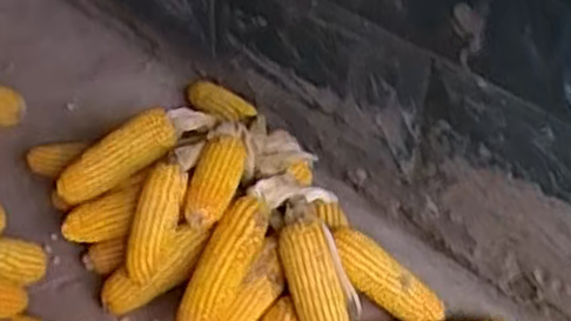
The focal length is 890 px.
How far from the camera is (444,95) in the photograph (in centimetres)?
105.5

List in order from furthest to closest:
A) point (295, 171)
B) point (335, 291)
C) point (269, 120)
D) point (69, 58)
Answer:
point (69, 58) → point (269, 120) → point (295, 171) → point (335, 291)

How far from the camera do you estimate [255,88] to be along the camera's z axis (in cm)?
139.5

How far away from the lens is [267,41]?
4.229ft

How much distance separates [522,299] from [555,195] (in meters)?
0.20

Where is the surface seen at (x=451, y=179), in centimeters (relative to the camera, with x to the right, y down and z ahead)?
(20.7, 2.3, 111.0)

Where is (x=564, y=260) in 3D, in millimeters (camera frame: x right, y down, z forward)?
(317, 113, 1014)

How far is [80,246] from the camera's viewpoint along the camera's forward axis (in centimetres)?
119.7

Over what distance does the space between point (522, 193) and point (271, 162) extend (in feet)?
1.08

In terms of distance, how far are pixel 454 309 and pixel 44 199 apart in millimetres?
619

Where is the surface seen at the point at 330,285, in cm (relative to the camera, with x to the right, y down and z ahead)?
(5.3, 14.6, 104.3)

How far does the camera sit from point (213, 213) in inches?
43.01

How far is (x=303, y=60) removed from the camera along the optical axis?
4.082 feet

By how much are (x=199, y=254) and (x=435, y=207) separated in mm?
311

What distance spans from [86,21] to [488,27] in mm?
938

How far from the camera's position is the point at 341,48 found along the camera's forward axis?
1.16 m

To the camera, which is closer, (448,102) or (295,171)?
(448,102)

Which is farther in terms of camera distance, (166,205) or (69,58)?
(69,58)

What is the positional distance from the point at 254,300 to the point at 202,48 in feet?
1.58

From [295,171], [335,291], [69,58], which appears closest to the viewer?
[335,291]

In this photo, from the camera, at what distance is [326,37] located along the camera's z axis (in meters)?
1.18

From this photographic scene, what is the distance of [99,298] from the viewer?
1128 millimetres

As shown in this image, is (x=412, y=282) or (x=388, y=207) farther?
(x=388, y=207)
